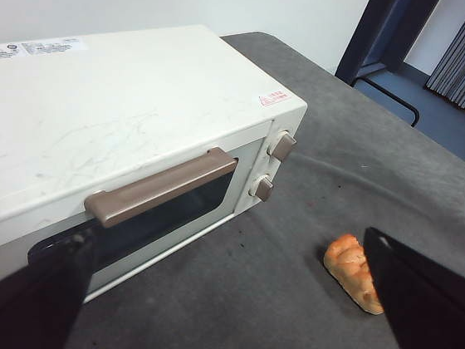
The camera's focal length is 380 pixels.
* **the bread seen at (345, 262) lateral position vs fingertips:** right: 0.152 m
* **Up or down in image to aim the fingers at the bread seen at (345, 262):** down
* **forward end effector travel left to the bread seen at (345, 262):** 0.316 m
